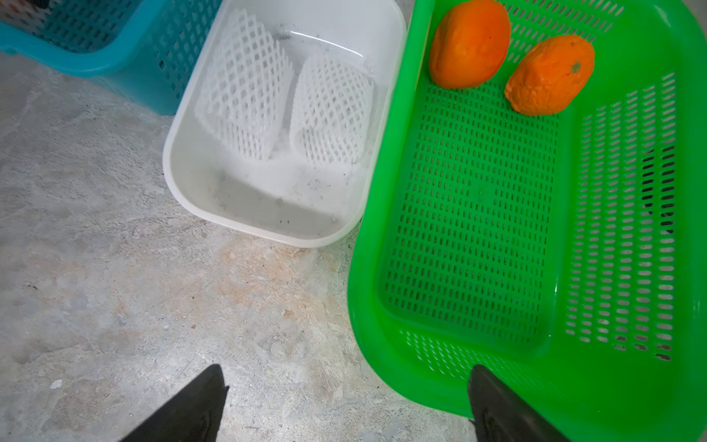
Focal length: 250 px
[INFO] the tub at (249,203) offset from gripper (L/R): 9.9 centimeters left.
